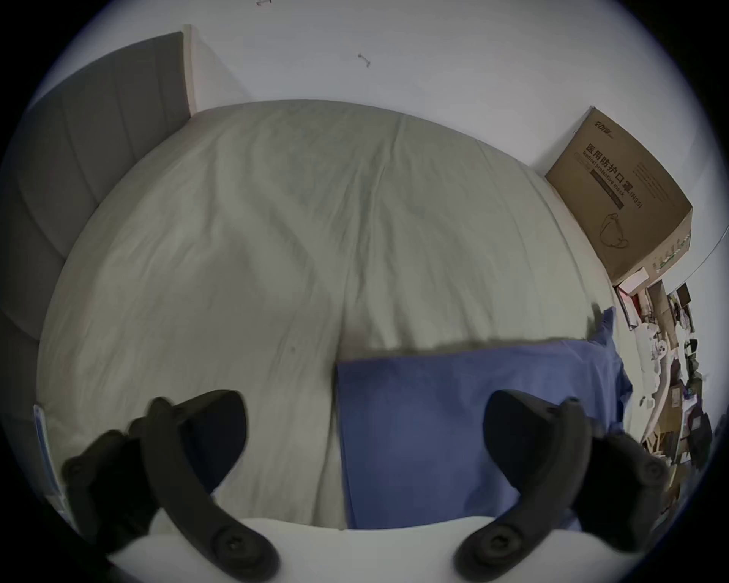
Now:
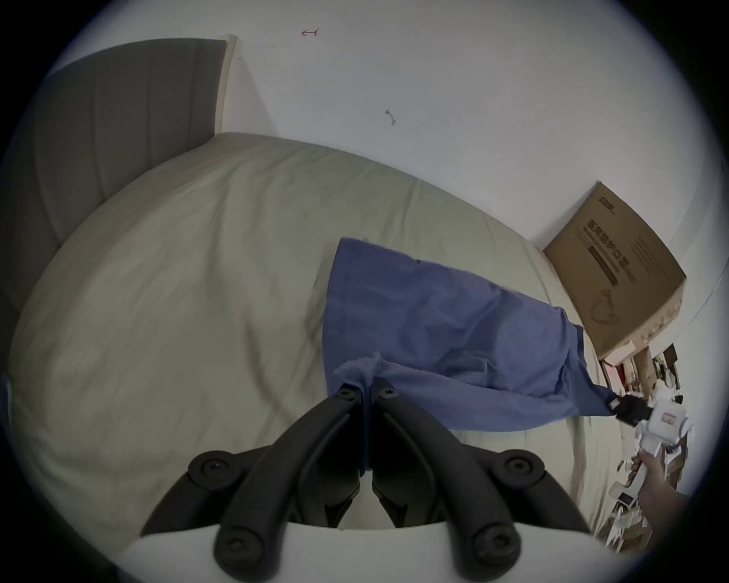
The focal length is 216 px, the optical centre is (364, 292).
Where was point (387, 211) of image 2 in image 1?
[376, 143]
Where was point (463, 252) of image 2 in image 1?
[458, 172]
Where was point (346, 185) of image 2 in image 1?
[331, 127]
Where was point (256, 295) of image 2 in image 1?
[259, 230]
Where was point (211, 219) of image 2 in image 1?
[205, 181]
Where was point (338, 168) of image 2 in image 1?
[320, 114]
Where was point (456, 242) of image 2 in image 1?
[450, 164]
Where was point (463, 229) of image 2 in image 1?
[456, 153]
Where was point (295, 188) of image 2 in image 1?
[281, 137]
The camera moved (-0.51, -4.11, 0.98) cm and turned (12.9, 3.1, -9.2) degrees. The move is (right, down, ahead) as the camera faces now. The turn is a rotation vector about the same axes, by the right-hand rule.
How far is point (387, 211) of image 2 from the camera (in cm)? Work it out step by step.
In image 1: (376, 143)
Lens distortion: too large to triangulate
Estimated depth ≈ 41.0 cm
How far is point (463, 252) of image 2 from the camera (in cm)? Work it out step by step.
In image 1: (458, 172)
Lens distortion: too large to triangulate
Estimated depth ≈ 41.6 cm
